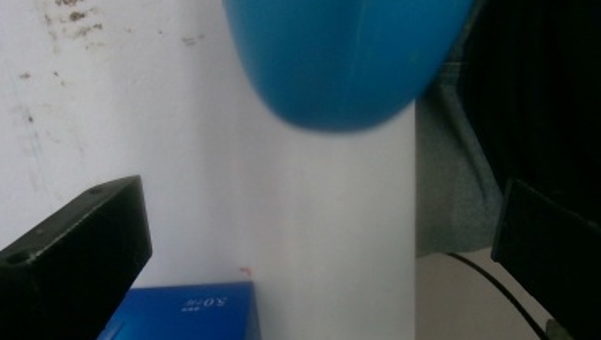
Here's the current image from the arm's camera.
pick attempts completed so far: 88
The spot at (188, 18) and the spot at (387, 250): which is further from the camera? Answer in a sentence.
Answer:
I think the spot at (387, 250).
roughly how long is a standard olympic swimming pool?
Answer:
about 50 metres
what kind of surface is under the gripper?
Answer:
a scuffed white surface
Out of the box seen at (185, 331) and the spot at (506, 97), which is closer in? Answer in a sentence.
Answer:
It's the box seen at (185, 331).
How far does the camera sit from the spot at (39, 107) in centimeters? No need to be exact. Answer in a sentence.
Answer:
The depth is 26 centimetres.
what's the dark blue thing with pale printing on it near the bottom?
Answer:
it looks like a blue box with some pale printing on it.
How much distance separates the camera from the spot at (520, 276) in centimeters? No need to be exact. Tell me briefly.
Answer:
Close to 9 centimetres.
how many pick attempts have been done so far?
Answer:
88 pick attempts
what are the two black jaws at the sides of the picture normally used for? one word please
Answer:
gripping
